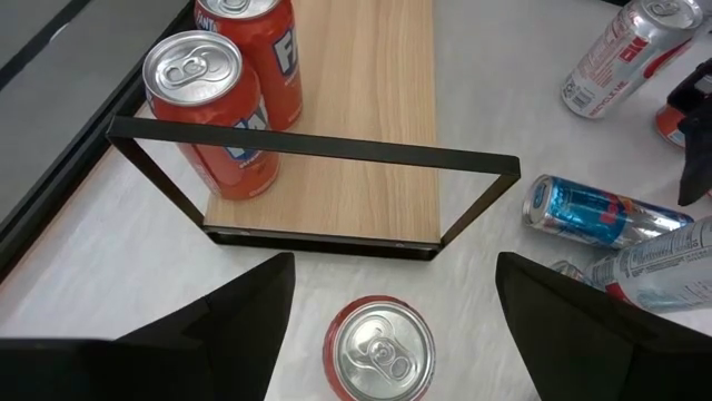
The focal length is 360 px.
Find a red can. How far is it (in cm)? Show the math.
Location: (378, 351)
Opposite edges: (324, 348), (434, 348)
Size in the image = 434 - 324 = 110 px
Actual size ~ 6.0 cm
Distance from the camera = focal length * actual size / size in the image = 360 * 6.0 / 110 = 19.6 cm
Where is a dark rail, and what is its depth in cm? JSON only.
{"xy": [312, 150], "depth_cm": 17.0}
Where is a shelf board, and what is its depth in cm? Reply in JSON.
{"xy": [356, 100], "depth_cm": 35.1}
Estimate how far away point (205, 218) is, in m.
0.292
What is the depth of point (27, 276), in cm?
30.9
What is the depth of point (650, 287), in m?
0.271
